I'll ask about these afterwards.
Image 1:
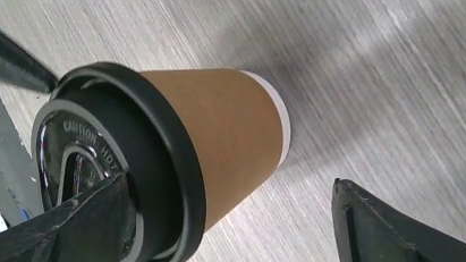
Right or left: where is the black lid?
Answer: left
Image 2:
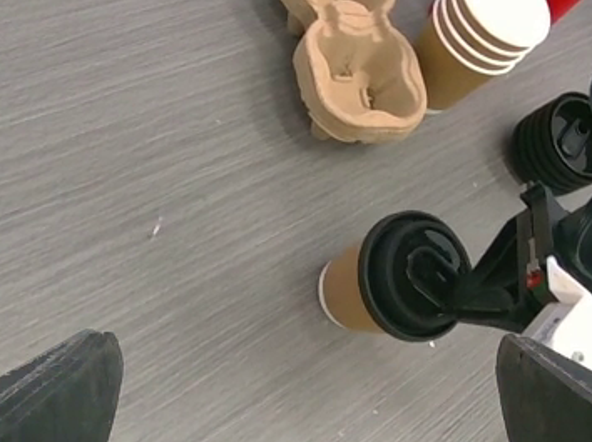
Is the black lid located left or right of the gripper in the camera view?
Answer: right
